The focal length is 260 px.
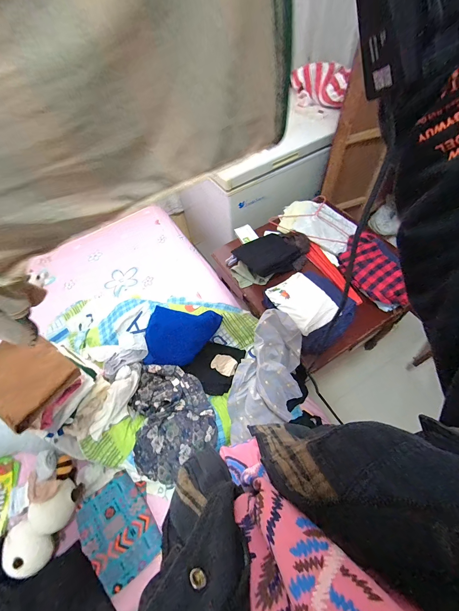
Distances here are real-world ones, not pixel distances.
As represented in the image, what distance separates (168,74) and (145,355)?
861 mm

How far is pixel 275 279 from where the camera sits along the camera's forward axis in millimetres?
1019

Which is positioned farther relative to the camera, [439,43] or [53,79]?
[53,79]

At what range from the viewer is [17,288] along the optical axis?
298mm

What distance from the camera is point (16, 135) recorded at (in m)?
0.205

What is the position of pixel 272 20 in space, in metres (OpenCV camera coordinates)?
(0.037, -0.249, 0.228)

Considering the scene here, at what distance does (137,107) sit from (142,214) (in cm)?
144.5

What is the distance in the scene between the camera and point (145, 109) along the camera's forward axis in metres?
0.243

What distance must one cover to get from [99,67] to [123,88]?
0.071ft

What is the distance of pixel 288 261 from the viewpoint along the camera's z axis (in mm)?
1061

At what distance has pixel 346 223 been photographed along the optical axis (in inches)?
44.27

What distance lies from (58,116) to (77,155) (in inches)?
1.21

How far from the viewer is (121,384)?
2.746ft

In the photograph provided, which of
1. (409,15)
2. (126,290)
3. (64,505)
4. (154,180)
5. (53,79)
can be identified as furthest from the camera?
(126,290)

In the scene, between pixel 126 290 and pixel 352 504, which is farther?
pixel 126 290

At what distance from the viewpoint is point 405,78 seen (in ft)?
0.576

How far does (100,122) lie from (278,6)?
0.592ft

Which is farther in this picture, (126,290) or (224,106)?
(126,290)

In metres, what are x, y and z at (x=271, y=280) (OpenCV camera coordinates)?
(0.165, -0.097, 1.020)

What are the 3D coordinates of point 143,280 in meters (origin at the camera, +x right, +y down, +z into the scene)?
(-0.421, -0.121, 1.287)

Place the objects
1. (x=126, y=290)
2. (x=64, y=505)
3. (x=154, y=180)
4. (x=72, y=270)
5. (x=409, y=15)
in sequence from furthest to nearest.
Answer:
1. (x=72, y=270)
2. (x=126, y=290)
3. (x=64, y=505)
4. (x=154, y=180)
5. (x=409, y=15)

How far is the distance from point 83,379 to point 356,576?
0.830 m

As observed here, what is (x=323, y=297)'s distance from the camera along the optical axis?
0.927 m
